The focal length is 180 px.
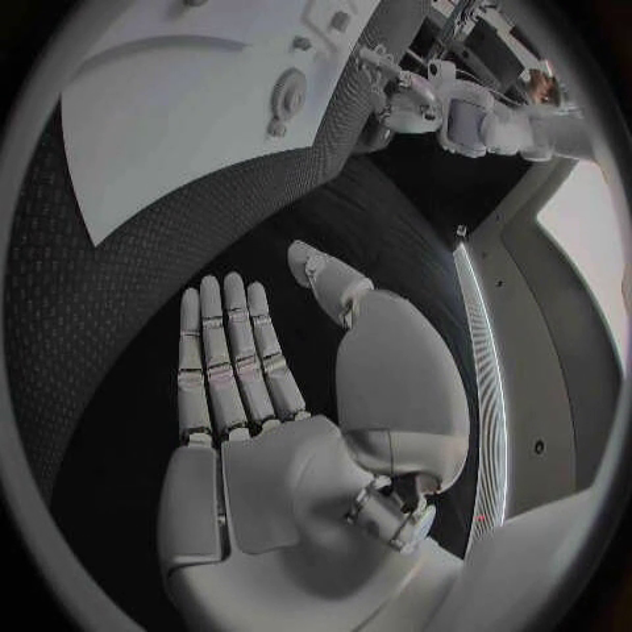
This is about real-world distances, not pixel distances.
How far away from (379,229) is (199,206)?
4.532ft

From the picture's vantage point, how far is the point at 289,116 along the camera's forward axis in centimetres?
17.5

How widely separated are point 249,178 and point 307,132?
5.36 inches

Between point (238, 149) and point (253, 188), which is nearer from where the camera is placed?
point (238, 149)

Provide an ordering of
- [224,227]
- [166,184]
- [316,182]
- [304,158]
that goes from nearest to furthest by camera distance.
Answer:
1. [166,184]
2. [224,227]
3. [304,158]
4. [316,182]

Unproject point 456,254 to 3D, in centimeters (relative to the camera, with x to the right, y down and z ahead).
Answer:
(251.6, -84.9, 239.3)

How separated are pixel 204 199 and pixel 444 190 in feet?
9.946

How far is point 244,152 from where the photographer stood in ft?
0.571

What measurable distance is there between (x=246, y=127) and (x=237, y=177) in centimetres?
5.7

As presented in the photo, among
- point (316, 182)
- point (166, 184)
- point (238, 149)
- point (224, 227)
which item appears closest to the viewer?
point (166, 184)

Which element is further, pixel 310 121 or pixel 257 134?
pixel 310 121

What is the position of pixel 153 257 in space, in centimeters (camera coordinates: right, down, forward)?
(-16.8, -5.1, 14.3)

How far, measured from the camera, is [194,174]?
0.442ft

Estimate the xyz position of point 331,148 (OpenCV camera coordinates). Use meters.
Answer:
(0.055, -0.352, 0.386)

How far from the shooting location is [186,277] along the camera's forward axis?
21.0 cm

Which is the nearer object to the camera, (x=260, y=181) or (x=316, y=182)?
(x=260, y=181)

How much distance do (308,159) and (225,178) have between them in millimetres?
227

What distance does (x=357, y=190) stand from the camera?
1.303 metres

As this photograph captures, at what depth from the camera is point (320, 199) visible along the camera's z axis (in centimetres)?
103.7

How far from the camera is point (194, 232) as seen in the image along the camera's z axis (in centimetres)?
18.4

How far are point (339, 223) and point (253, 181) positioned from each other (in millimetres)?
923

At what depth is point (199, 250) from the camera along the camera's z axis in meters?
0.210

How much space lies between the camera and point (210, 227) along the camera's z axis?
0.672 feet
